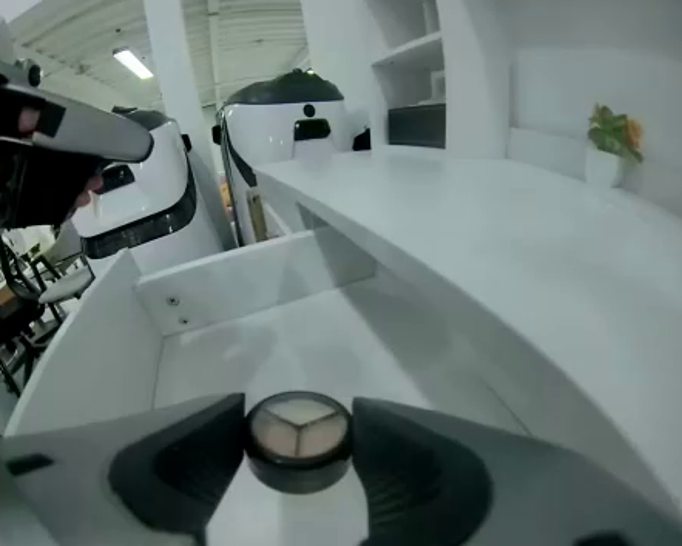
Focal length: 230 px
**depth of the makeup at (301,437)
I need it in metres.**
about 0.085 m

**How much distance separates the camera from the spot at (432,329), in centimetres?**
about 23.4 cm

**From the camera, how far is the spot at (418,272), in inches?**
about 3.8 in

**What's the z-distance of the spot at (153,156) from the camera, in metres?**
about 0.631 m

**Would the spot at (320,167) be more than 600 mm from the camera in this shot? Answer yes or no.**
no

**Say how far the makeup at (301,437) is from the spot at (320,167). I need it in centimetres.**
about 37.8 cm

